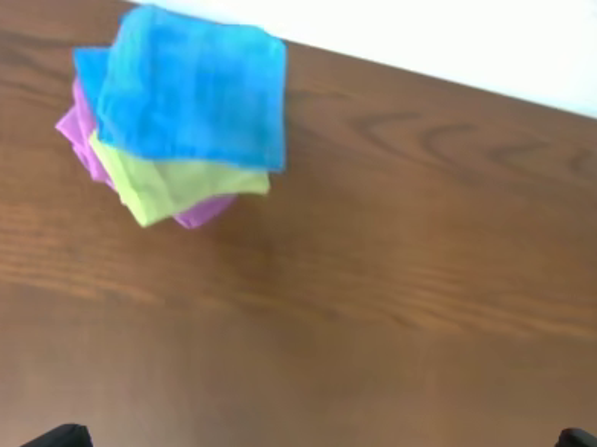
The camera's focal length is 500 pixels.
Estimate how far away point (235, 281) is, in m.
0.518
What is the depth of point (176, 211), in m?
0.453
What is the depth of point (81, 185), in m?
0.498
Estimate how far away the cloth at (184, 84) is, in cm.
42.2
